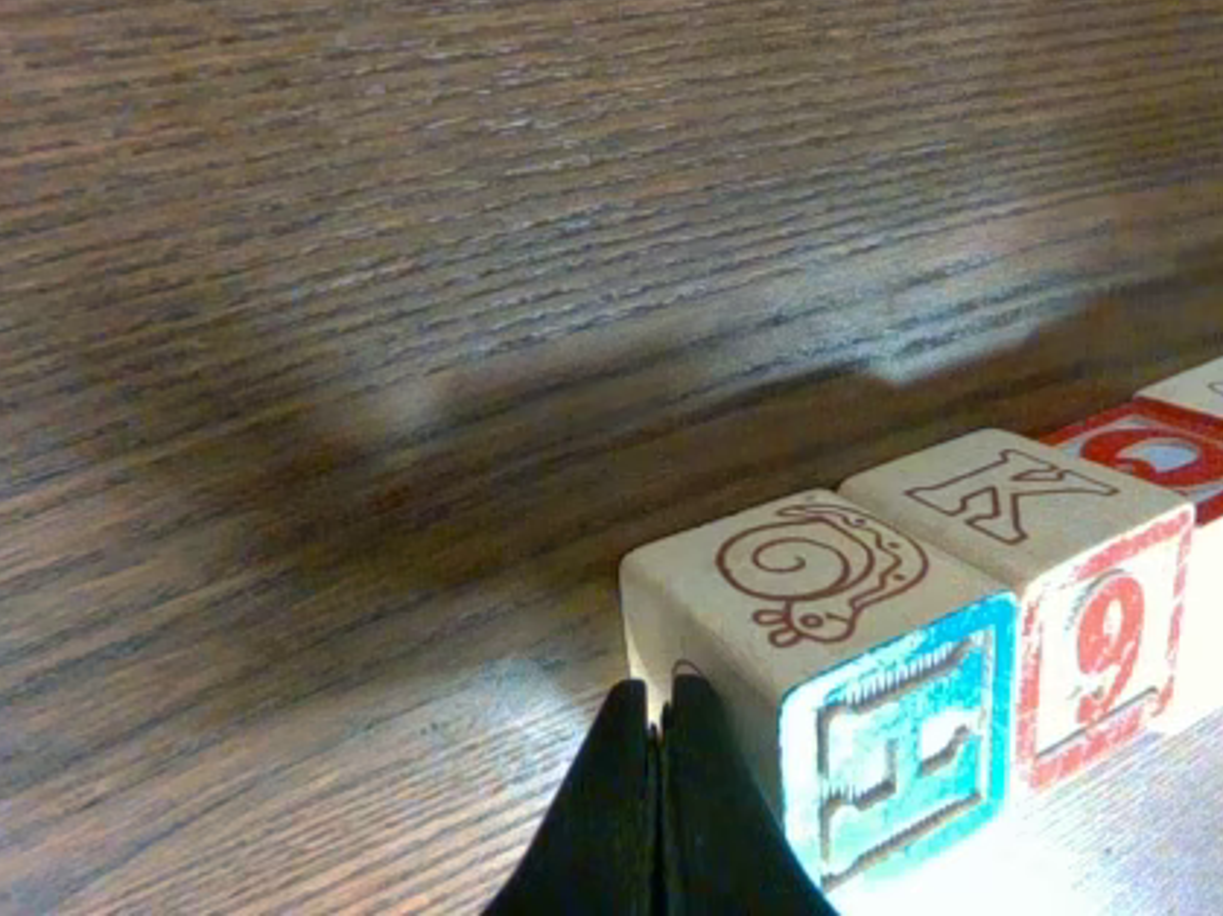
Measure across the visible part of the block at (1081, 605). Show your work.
Actual span ~ 4.0 cm
Edges: (976, 433), (1150, 717)
Span in pixels = sqrt((1150 - 976)**2 + (717 - 433)**2) = 333 px
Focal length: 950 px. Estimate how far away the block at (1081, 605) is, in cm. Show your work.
Distance from the camera = focal length * actual span / span in pixels = 950 * 4.0 / 333 = 11.4 cm
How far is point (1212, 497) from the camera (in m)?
0.120
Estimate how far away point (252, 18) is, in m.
0.077
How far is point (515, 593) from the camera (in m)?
0.103
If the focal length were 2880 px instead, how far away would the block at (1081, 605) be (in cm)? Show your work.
Distance from the camera = focal length * actual span / span in pixels = 2880 * 4.0 / 333 = 34.6 cm
